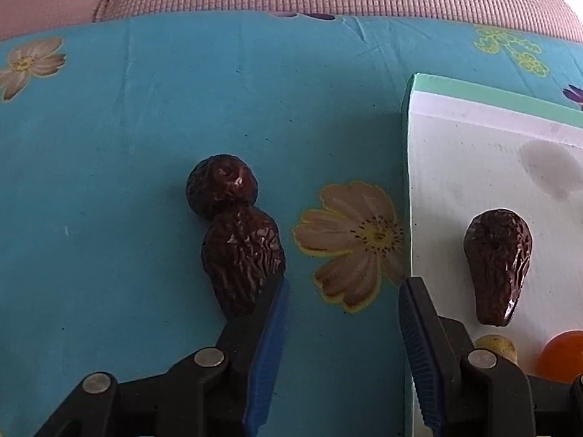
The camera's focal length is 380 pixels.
In a top-to-bottom list of what's in the photo, would the small round brown fruit at column 221, row 182 be placed ahead of the orange at column 571, row 355? yes
Sweeping your gaze from the left side of the picture, which of the wrinkled dark fruit at column 498, row 239 or the small round brown fruit at column 221, row 182 would you notice later? the wrinkled dark fruit
Someone behind the camera has a finger on the small round brown fruit at column 221, row 182. Should I tell them to slide it left or right to reach the wrinkled dark fruit at column 498, row 239? right
In an unaltered print of this photo, which half, right or left, should you tell a friend to check for the part of the blue floral cloth at column 17, row 230? left
